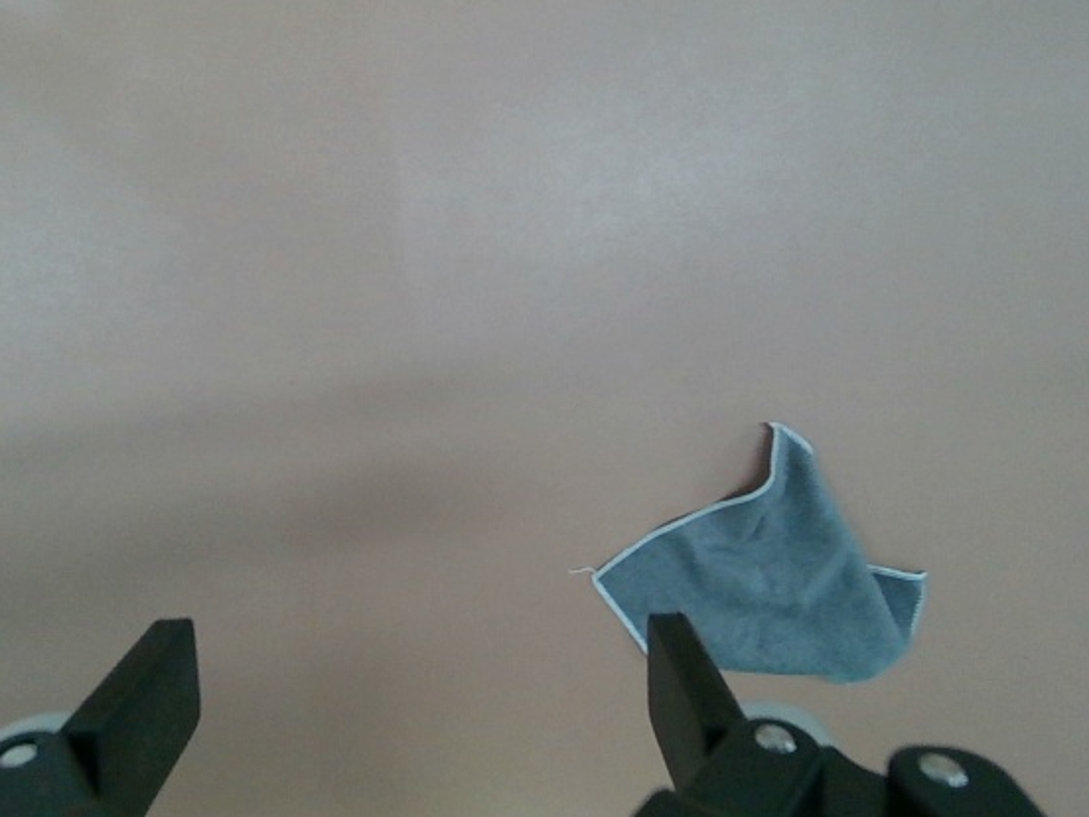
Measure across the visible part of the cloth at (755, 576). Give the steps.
Actual span ≈ 19.5 cm
Opposite edges: (700, 509), (842, 681)
Apparent span = √((842 − 700)² + (681 − 509)²) = 223 px
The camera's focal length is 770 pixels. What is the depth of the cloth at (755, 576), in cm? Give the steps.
Distance from the camera = focal length × actual span ÷ apparent span = 770 × 19.5 ÷ 223 = 67.3 cm
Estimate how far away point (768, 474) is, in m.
0.643
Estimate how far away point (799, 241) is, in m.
0.617
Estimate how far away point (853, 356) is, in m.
0.628
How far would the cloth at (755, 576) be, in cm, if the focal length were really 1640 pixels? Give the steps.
Distance from the camera = focal length × actual span ÷ apparent span = 1640 × 19.5 ÷ 223 = 143.4 cm
